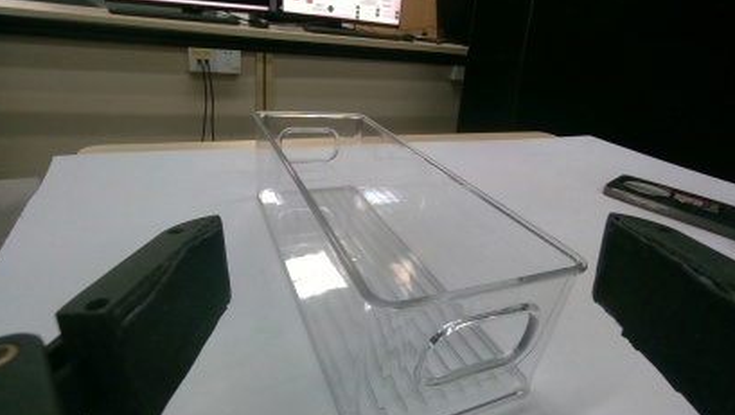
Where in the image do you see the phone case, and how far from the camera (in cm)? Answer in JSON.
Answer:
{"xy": [683, 205], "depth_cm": 41.6}

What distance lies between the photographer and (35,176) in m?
1.258

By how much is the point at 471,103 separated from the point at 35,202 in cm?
147.3

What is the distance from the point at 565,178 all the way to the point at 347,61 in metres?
1.317

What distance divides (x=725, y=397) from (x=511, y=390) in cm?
13.4

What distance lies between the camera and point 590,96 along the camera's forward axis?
58.29 inches

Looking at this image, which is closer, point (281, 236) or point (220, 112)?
point (281, 236)

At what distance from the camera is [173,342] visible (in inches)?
2.70

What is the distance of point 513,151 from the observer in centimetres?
57.0

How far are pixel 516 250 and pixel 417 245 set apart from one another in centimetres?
10.0

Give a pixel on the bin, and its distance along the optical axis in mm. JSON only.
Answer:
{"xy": [396, 250], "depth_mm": 291}

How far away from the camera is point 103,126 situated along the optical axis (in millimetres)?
1287

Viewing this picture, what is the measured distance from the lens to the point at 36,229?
27.8 cm

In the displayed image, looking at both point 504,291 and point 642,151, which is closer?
point 504,291

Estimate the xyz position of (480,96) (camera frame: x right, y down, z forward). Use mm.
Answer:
(454, -447, 1549)

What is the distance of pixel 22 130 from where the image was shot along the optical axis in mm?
1190

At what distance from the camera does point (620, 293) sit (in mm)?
84

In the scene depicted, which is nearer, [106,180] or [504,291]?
[504,291]

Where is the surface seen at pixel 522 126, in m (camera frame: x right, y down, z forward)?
(0.658, -0.344, 1.642)
